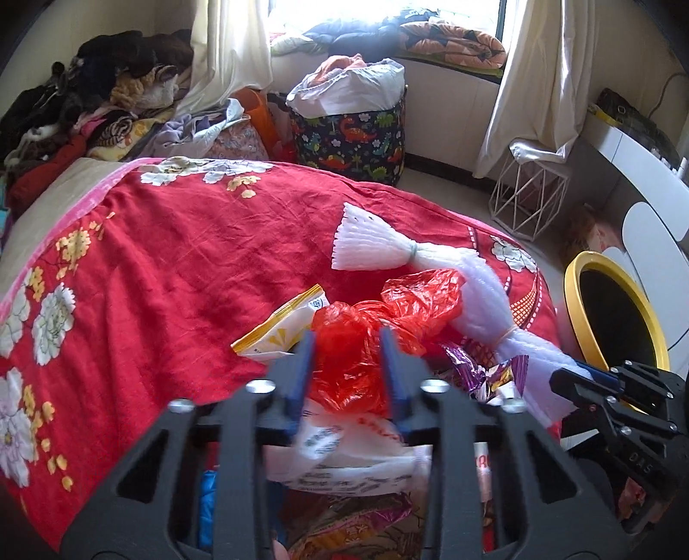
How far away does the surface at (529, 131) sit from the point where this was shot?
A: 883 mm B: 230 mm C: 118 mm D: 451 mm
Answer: A
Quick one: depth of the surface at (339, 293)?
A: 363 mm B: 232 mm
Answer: B
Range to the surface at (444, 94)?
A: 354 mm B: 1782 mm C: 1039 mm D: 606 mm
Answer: C
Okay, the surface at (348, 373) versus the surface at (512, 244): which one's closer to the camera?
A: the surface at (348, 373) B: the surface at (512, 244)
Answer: A
